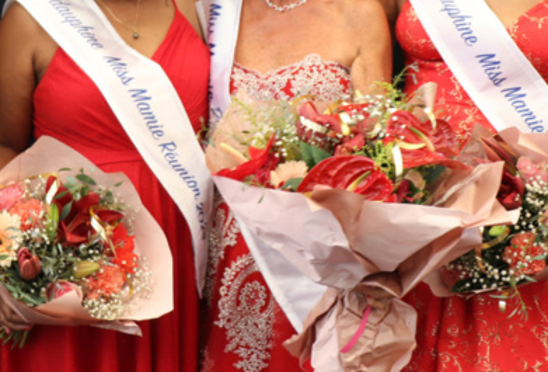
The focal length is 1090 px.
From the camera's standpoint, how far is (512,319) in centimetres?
203

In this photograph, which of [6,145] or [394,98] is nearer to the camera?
[394,98]

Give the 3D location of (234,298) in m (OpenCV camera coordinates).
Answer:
(-0.08, 0.23, 2.24)

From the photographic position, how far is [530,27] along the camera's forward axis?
7.27 feet

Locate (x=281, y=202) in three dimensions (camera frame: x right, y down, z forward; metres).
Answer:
(0.01, 0.03, 1.82)

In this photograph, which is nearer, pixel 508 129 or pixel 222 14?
pixel 508 129

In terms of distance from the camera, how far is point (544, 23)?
2211 millimetres

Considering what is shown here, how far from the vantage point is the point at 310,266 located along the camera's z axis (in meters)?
1.92

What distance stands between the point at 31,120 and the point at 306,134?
749 mm

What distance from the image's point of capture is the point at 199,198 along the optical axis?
2.33 m

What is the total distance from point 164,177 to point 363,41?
0.51 m

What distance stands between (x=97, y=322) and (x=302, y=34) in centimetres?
74

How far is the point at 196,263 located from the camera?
90.8 inches

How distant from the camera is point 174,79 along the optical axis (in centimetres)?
235

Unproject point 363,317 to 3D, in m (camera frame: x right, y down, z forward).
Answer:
(0.16, 0.23, 1.93)

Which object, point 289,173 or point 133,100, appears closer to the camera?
point 289,173

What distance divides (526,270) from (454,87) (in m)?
0.50

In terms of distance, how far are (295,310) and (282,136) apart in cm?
36

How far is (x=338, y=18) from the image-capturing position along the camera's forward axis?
232 centimetres

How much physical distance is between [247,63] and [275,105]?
390mm

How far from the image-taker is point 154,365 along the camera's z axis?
7.53 feet
